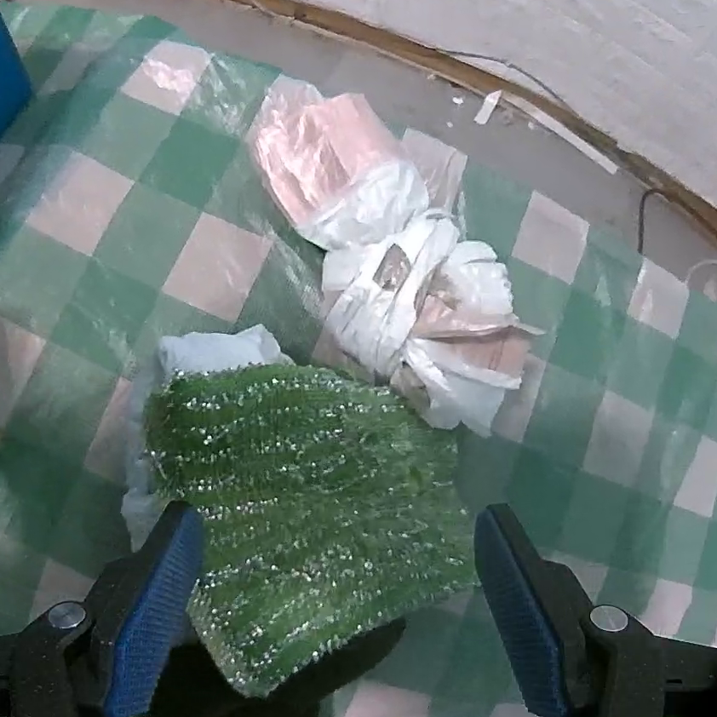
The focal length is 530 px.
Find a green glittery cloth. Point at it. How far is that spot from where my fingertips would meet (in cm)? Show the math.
Where the fingertips would meet: pixel (343, 526), depth ≈ 12.9 cm
Green glittery cloth: pixel (320, 485), depth ≈ 13.2 cm
Forward = object depth − fingertip depth = 13.2 − 12.9 = 0.3 cm
Right of the fingertips ≈ -0.6 cm
Down from the fingertips ≈ -1.0 cm
Straight-line distance = √(forward² + right² + down²) = √(0.3² + (-0.6)² + (-1.0)²) = 1.2 cm
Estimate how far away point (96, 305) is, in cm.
17.4
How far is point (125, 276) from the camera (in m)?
0.178
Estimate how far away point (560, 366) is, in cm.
20.1
